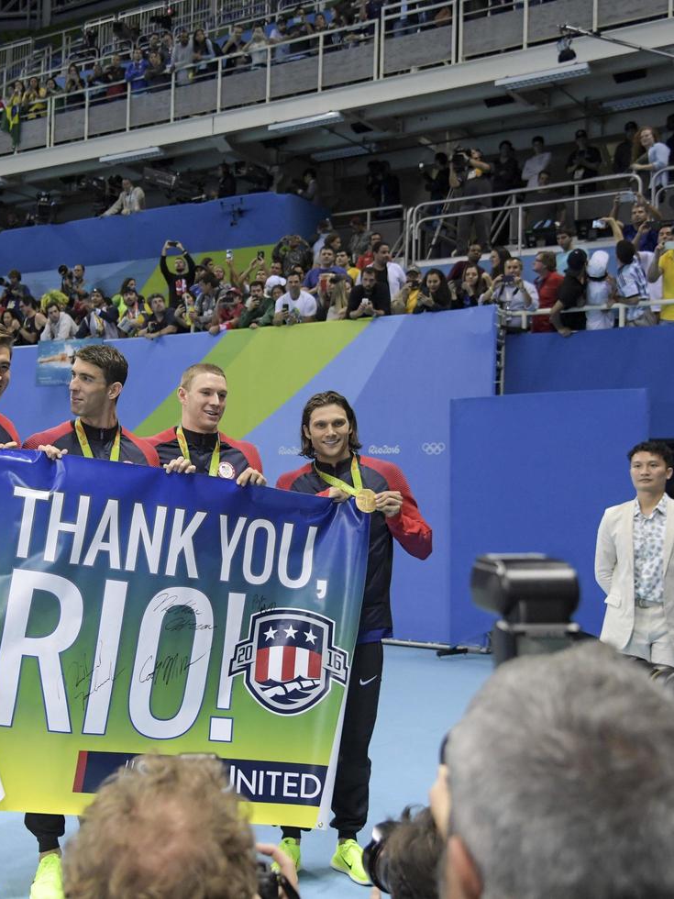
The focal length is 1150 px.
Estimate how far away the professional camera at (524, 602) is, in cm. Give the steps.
Opposite edges: (514, 553), (541, 654)
Real span ≈ 10.7 cm
Apparent span = √((541 − 514)² + (654 − 553)²) = 105 px
Distance = focal length × real span ÷ apparent span = 1150 × 10.7 ÷ 105 = 117.2 cm
